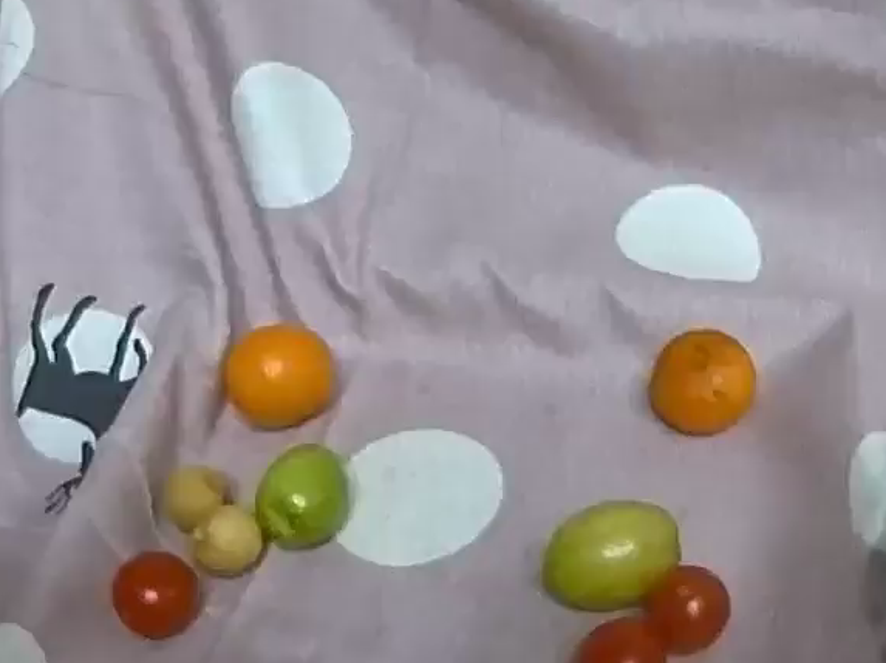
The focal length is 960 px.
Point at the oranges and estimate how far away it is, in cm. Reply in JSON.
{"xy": [279, 374], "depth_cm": 37.3}
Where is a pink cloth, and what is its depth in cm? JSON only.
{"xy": [647, 78], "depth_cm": 40.2}
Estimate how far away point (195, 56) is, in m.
0.41
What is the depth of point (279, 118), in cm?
40.9
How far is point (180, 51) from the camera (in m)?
0.41
